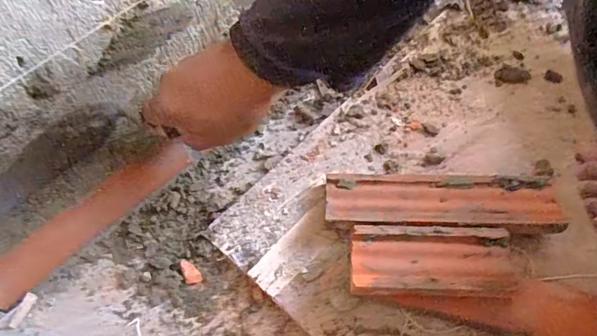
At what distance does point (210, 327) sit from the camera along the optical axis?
1.438 ft

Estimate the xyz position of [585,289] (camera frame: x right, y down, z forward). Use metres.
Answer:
(0.275, 0.116, 0.409)

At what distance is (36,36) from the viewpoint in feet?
1.164

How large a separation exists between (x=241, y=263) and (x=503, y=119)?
336 millimetres

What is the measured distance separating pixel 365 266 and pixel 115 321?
247 millimetres

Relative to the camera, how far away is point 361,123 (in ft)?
1.707

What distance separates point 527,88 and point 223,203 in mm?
380

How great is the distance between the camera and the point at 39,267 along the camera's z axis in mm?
470

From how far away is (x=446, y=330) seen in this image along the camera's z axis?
1.309ft

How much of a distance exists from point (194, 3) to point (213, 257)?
0.242 meters

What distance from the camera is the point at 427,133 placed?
50.9 cm

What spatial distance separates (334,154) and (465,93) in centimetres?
17.7

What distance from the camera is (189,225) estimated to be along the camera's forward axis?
492 millimetres

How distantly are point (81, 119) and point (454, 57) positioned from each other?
1.363 ft

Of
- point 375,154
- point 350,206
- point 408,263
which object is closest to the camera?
point 408,263

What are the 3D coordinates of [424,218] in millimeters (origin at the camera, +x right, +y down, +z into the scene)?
(121, 48, 425)

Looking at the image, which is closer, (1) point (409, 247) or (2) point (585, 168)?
(1) point (409, 247)

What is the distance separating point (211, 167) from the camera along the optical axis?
0.524 metres

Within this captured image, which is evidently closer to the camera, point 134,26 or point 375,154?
point 134,26

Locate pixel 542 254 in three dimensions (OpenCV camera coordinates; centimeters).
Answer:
(24.2, 8.6, 43.0)

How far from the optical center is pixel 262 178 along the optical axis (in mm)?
501

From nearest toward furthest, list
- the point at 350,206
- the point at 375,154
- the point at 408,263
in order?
the point at 408,263
the point at 350,206
the point at 375,154
